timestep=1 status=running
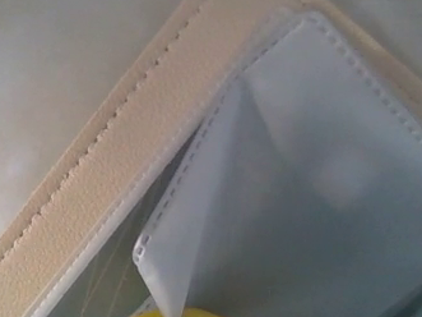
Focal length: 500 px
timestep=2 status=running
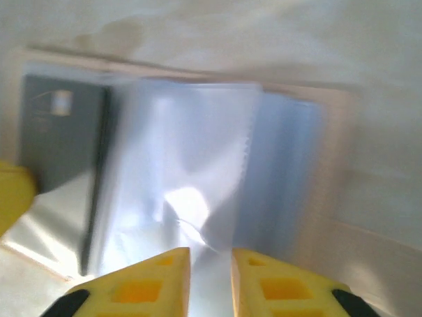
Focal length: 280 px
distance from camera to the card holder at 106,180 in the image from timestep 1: 9.9 centimeters
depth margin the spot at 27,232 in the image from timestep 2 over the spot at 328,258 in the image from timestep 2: 4.9 centimeters
